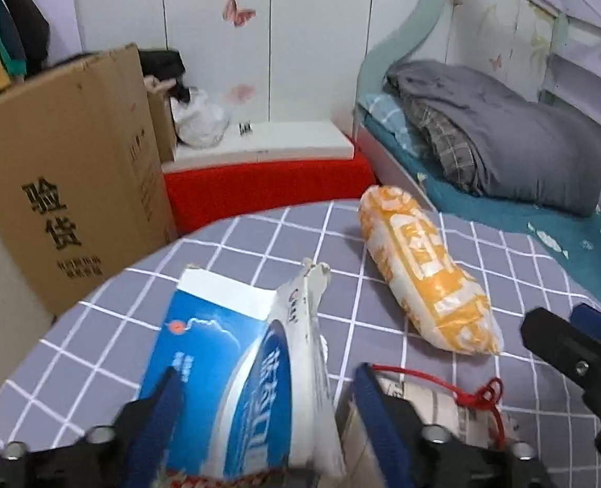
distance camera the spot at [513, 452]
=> 5.6 cm.
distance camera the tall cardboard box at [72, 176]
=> 57.2 cm.
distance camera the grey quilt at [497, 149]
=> 78.4 cm.
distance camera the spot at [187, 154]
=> 104.5 cm.
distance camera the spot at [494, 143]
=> 78.4 cm.
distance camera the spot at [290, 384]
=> 11.0 cm.
